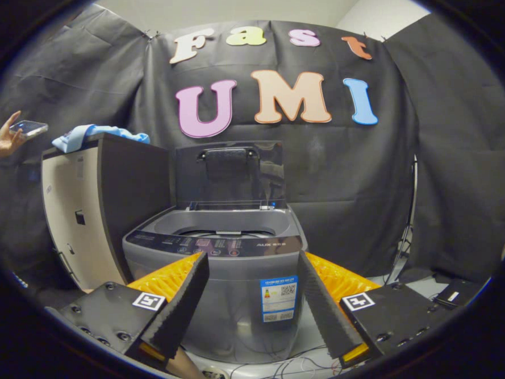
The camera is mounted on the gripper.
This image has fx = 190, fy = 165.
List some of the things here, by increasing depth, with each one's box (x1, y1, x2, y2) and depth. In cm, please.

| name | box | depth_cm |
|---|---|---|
| gray washing machine | [123, 141, 307, 363] | 56.3 |
| colorful letter | [251, 70, 332, 123] | 69.6 |
| colorful letter | [343, 78, 378, 125] | 71.0 |
| black curtain | [129, 20, 416, 276] | 73.5 |
| colorful letter | [176, 80, 236, 138] | 75.7 |

